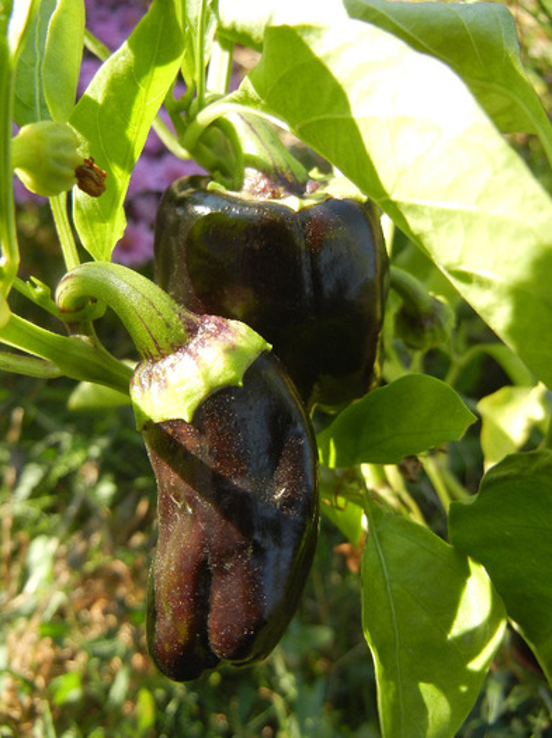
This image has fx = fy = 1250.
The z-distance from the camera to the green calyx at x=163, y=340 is 33.5 cm.
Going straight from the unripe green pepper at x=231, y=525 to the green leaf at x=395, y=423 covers 6.9 cm.
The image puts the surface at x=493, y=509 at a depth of 37.6 cm.
